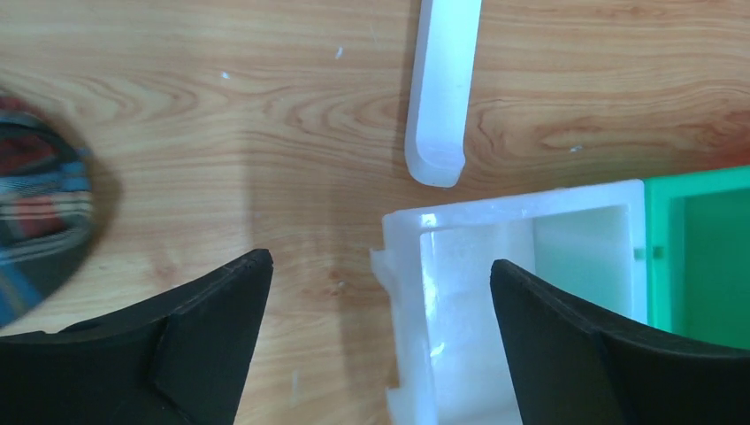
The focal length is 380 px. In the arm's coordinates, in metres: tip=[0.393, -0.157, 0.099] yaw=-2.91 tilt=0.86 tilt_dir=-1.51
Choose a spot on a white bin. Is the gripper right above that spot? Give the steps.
White bin: pixel (569, 232)
Where the gripper would land: (354, 243)
Offset right in the picture ~ 0.118 m
Offset up in the picture ~ 0.010 m
Picture right, in the arm's axes = (cos(yaw), sin(yaw)) = (cos(-2.91), sin(-2.91)) = (-0.973, -0.230)
Picture up, in the arm's axes = (-sin(yaw), cos(yaw)) = (0.230, -0.973)
Move = offset right * picture right + offset up * picture up = 0.118 * (-0.973, -0.230) + 0.010 * (0.230, -0.973) = (-0.113, -0.037) m
New position = tip + move = (0.393, -0.157) + (-0.113, -0.037) = (0.280, -0.194) m
Length of the move = sqrt((-0.113)**2 + (-0.037)**2) = 0.119 m
Lined up (within 0.02 m)? 0.119 >= 0.02, so no
